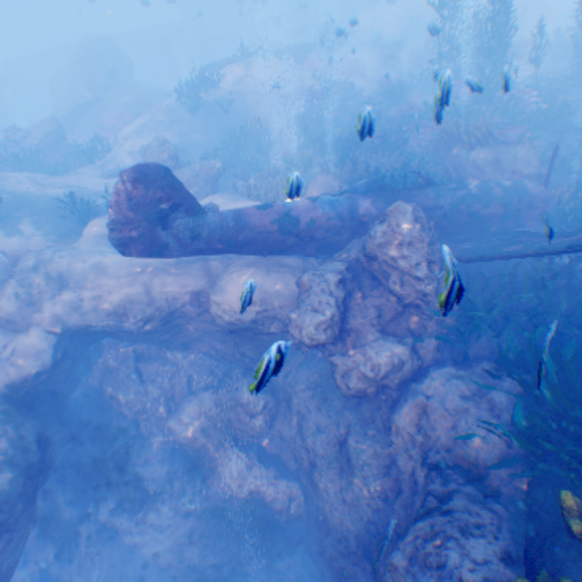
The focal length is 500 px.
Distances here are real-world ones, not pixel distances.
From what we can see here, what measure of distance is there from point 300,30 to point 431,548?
1778 inches

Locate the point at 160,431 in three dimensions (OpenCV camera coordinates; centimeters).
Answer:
(-353, 368, 1331)

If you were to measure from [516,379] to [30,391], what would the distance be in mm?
10471

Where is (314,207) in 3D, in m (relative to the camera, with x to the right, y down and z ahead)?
(0.47, -1.89, 11.26)

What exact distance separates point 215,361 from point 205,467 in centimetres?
266

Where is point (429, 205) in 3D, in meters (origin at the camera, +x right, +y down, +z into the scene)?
(3.18, -2.04, 12.15)

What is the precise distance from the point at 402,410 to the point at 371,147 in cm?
1267

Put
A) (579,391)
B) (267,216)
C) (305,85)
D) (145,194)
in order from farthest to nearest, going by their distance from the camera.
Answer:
(305,85) > (267,216) > (145,194) > (579,391)

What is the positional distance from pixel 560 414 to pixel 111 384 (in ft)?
34.0

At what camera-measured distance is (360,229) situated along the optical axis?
11.6 metres

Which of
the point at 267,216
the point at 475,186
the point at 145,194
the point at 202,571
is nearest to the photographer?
the point at 145,194

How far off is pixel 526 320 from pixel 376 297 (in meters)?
2.73

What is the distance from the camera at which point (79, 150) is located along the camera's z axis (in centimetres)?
2400

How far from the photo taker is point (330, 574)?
11.2 m

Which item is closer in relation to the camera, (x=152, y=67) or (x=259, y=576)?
(x=259, y=576)

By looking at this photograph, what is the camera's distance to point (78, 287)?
12.1 m

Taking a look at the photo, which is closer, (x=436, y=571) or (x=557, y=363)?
(x=436, y=571)

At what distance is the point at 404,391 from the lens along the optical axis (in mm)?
8897

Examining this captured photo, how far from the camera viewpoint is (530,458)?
7455 mm

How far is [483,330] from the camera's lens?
9832 millimetres

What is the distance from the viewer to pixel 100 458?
42.8ft

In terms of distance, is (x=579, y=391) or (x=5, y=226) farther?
(x=5, y=226)

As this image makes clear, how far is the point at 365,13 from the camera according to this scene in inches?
1656
